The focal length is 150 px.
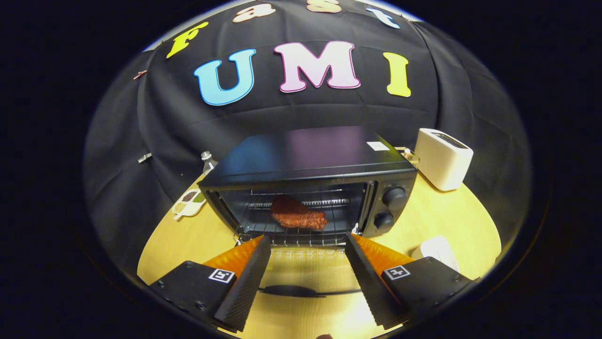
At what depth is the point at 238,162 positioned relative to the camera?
0.774ft

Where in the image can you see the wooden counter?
(437, 216)

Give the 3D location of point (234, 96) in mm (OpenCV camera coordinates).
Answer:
(-332, -428, 575)

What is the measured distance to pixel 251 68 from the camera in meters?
0.496

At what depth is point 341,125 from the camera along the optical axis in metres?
0.667

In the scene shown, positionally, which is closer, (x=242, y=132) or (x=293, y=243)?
(x=293, y=243)

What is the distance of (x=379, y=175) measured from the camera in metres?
0.167

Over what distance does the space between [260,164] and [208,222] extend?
288 millimetres

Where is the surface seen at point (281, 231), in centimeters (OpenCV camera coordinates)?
(-4.6, 12.3, 27.6)

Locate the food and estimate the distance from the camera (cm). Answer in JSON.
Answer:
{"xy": [297, 214], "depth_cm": 24.6}

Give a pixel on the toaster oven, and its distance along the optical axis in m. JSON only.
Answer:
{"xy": [310, 160], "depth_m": 0.213}

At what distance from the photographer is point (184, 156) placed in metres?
0.687

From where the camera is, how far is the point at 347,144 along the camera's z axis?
0.250 meters

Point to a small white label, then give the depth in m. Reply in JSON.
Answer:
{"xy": [377, 146], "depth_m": 0.235}

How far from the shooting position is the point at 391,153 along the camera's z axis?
0.682ft

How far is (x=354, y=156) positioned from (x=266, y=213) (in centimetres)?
23.0

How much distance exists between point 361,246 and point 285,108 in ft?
2.214

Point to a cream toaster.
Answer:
(443, 157)

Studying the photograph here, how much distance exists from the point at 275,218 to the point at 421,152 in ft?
1.627

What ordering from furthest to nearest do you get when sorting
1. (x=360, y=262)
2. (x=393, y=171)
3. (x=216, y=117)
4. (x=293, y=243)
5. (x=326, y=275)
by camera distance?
(x=216, y=117), (x=293, y=243), (x=326, y=275), (x=393, y=171), (x=360, y=262)

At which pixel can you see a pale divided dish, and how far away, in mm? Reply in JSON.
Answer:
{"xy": [189, 202], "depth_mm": 411}

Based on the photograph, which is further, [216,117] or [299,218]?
[216,117]

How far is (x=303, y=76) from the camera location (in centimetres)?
53.5
